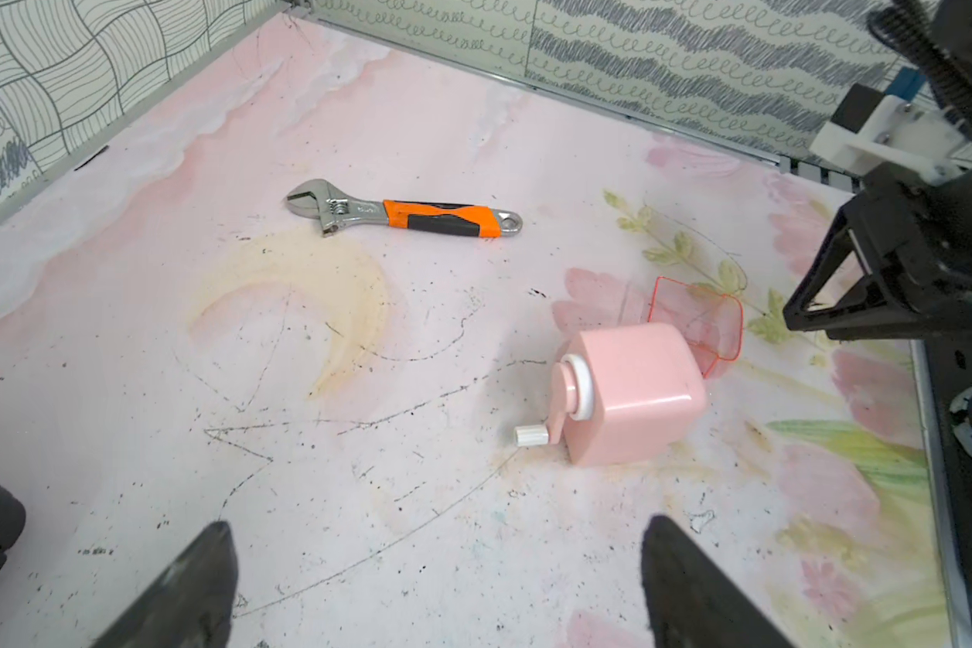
The pink sharpener located at x=627, y=387: how far in front of the fingers, along the direction the hand points?
A: 124.1 centimetres B: 31.6 centimetres C: 15.9 centimetres D: 62.6 centimetres
C

Give me the side offset to the pink sharpener located at x=627, y=387, measured from the fingertips.
A: left by 10.2 centimetres B: right by 10.2 centimetres
B

